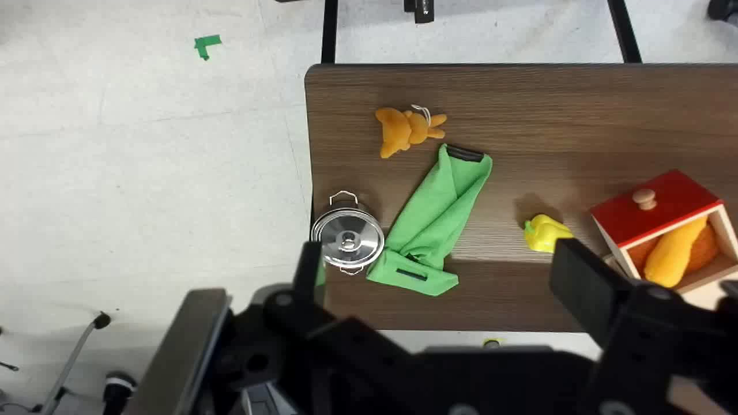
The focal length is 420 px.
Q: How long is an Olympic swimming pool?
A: 50 metres
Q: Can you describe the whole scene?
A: A dark wood-patterned table stands on a pale floor, seen from above. On it are a small orange plush toy, a green cloth, a lidded metal pot, a yellow pepper-like object and a red and wooden box with orange and yellow items inside. Dark parts of a gripper show along the bottom of the view.
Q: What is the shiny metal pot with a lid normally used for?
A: It is normally used for cooking food.
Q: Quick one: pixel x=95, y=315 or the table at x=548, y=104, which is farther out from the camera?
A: pixel x=95, y=315
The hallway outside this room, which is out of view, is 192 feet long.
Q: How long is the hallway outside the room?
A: 192 feet
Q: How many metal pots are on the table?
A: One pot
